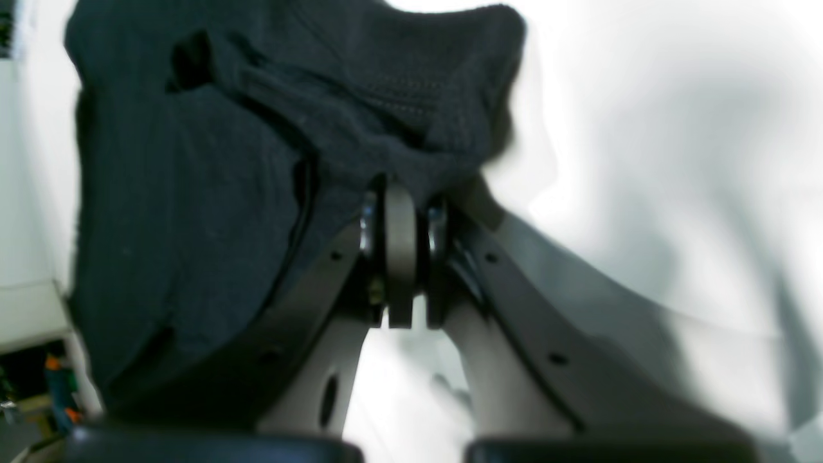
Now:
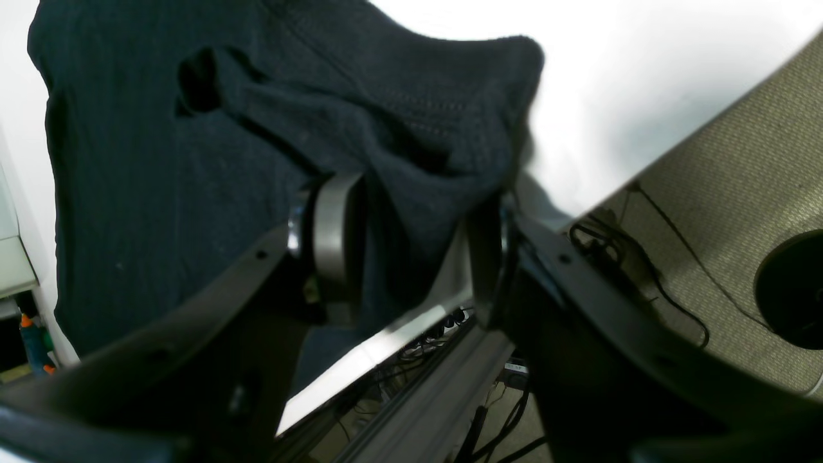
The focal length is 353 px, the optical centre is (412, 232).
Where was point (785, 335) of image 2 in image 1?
out of view
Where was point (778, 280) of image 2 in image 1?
out of view
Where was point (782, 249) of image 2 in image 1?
out of view
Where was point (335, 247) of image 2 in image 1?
moved
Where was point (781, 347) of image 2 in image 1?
out of view
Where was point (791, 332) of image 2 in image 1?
out of view
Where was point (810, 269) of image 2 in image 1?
out of view
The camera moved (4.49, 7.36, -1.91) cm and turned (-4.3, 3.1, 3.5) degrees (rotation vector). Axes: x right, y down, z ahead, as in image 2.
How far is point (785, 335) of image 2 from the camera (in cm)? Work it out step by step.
Match in image 1: out of view, so can't triangulate
Estimated depth ≈ 62.5 cm
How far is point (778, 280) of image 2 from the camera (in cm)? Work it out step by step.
Match in image 1: out of view, so can't triangulate
Estimated depth ≈ 61.3 cm
